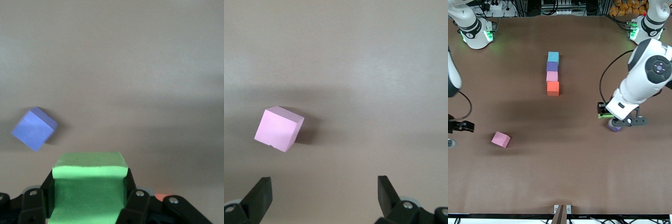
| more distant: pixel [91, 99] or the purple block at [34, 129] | pixel [91, 99] |
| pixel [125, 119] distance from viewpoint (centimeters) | 43.3 |
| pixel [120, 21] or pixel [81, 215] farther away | pixel [120, 21] |
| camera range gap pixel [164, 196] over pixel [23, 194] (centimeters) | 37.6 |
